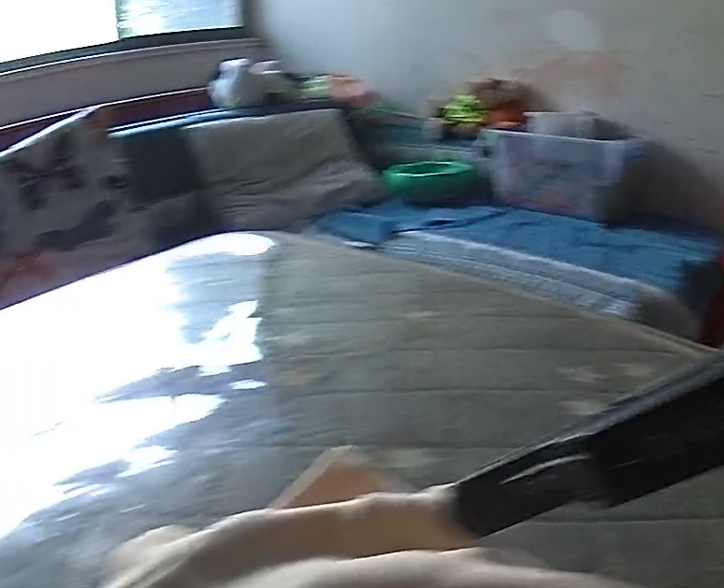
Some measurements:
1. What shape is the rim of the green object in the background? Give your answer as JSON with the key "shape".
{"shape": "round"}
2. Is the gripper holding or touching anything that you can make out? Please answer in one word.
Unclear
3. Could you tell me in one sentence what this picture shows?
A blurry indoor view looks across a grey, quilted-looking surface with bright glare on it, towards a sofa-like seat with cushions, blue cloth and various items by a pale wall, with a window at the upper left.
4. Determine the distance from pixel (536, 165) to the grey star-quilted table at (291, 354). [metres]
1.8 meters
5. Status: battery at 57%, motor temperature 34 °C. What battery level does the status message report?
57%
